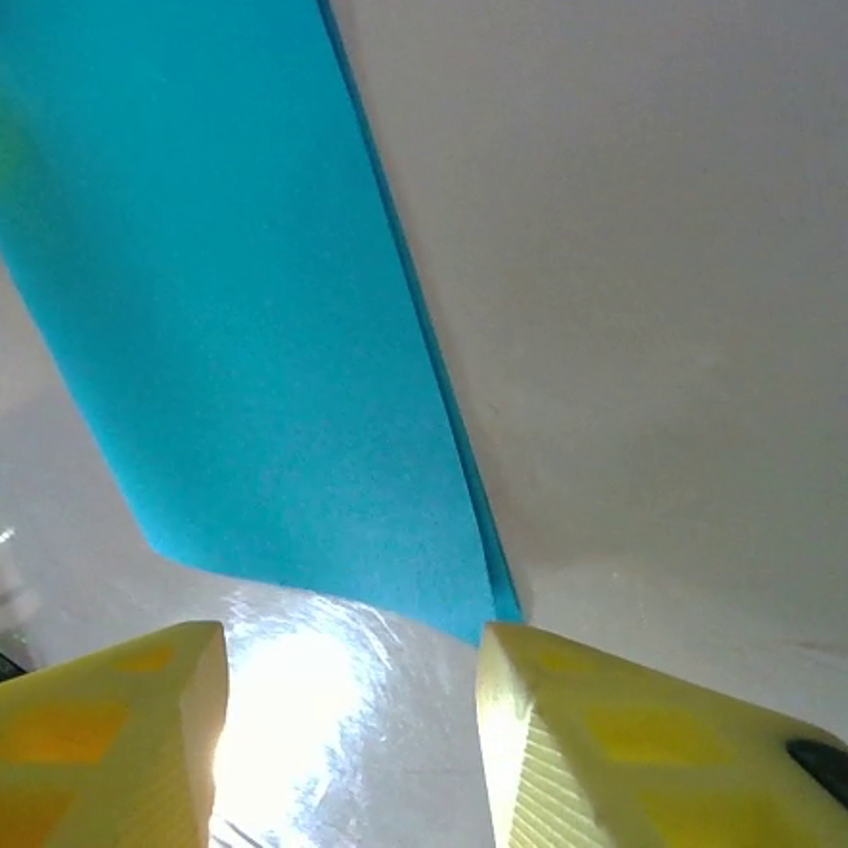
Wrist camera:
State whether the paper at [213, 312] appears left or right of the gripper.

left

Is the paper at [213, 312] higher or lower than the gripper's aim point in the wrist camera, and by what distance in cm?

up by 2.8

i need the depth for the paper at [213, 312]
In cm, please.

12.3

